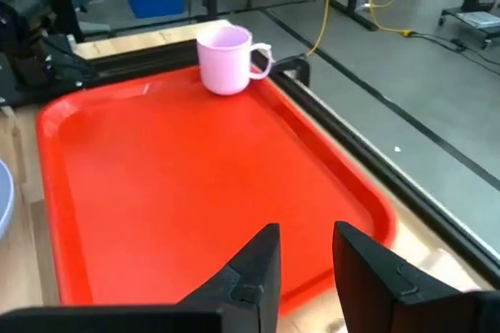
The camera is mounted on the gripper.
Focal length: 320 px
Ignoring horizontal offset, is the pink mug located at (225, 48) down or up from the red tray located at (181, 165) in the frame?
Up.
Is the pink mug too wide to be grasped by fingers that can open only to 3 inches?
Yes.
